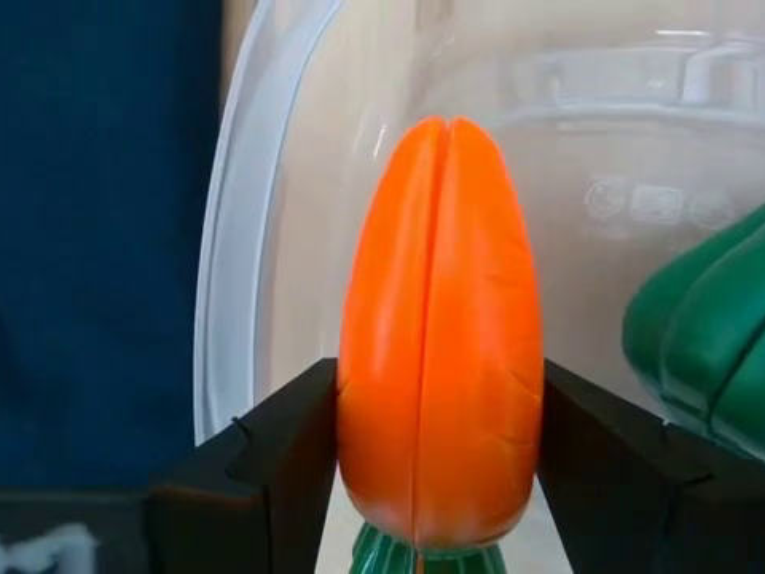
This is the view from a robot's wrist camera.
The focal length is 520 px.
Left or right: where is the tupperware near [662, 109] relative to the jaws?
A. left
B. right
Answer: B.
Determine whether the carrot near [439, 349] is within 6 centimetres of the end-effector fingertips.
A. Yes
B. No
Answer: A.
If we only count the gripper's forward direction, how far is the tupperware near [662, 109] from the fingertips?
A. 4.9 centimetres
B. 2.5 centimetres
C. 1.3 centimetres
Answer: B.
